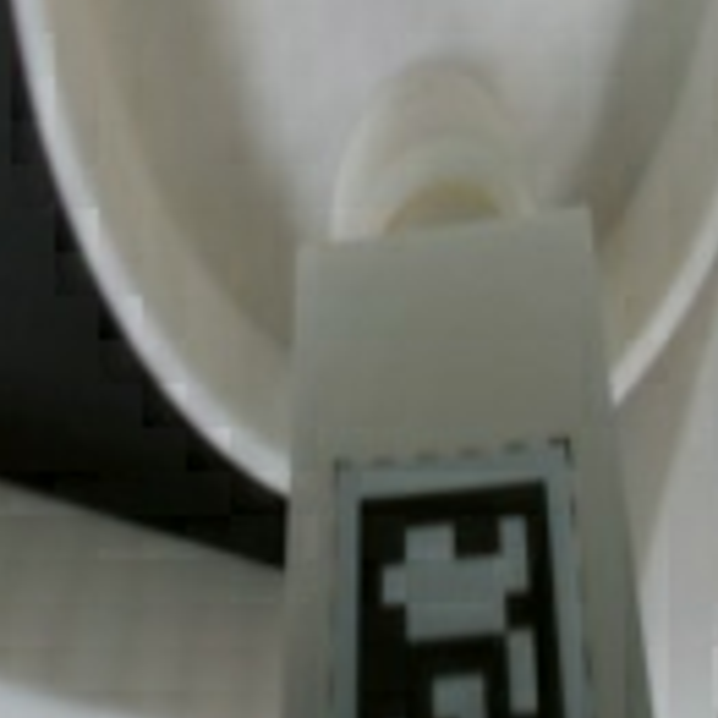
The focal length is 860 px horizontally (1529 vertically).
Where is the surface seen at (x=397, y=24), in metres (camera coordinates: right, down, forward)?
(0.006, -0.029, 0.135)

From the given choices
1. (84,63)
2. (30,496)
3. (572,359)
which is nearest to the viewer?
(572,359)

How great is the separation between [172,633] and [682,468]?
0.289 feet

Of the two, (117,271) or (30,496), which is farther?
(30,496)

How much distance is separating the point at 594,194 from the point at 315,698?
3.10 inches

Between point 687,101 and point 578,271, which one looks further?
point 687,101

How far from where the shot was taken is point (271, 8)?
0.441 feet

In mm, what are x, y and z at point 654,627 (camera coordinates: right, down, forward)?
(49, 25, 139)

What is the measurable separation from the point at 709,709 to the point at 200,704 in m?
0.09

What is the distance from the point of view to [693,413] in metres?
0.13

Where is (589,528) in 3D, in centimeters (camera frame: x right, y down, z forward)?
(2.4, 1.0, 8.8)

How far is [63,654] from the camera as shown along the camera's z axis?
0.15 m

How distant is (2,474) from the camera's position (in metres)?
0.16

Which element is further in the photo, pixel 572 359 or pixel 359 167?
pixel 359 167

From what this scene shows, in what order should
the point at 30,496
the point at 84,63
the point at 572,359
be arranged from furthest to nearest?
the point at 30,496 > the point at 84,63 > the point at 572,359

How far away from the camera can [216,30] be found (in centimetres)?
13.5

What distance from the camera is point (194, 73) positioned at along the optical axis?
137mm

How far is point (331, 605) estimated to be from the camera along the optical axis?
8.9cm

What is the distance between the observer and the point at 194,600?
160mm

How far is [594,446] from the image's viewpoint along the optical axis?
0.299 ft

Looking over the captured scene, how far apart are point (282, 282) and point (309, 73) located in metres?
0.02

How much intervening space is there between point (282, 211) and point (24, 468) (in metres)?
0.06
